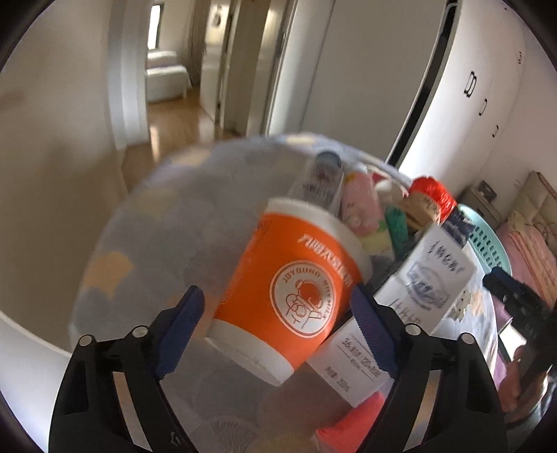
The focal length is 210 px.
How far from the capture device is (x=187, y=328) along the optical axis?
0.281 ft

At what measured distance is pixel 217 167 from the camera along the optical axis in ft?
0.879

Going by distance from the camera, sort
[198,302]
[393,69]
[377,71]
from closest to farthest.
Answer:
[198,302]
[393,69]
[377,71]

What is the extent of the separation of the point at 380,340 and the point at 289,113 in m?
1.091

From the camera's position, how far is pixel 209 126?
209.5cm

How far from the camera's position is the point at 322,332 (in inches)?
4.51

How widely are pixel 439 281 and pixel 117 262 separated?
26.8 cm

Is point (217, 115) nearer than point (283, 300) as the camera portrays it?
No

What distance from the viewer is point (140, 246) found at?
176 millimetres

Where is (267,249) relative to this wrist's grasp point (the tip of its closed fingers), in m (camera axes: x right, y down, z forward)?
(-0.007, -0.023, 0.005)

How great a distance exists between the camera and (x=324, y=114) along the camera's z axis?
0.878m

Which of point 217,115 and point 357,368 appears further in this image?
point 217,115

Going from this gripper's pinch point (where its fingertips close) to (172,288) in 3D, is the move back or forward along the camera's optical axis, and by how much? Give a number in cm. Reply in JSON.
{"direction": "forward", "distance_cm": 2.8}

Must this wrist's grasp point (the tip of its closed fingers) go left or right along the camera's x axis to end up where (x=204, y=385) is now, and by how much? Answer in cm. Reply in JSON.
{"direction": "left", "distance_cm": 5.2}

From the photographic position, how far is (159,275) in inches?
6.45

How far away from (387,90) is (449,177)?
3.223 ft

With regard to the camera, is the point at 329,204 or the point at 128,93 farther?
the point at 128,93

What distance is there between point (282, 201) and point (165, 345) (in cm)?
13.6

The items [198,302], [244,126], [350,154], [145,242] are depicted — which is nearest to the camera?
[198,302]

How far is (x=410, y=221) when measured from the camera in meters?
0.220

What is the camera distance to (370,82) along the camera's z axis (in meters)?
0.601

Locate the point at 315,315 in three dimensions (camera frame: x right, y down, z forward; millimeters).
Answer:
(21, 48, 113)

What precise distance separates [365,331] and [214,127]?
245.2 cm

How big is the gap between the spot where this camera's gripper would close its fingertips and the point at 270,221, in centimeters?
5.1

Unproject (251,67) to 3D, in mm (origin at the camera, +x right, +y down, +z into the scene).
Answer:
(-252, -1480, 1523)

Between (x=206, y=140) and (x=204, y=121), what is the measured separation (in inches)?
21.44

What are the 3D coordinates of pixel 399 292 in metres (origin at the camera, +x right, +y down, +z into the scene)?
(0.080, 0.041, 0.122)
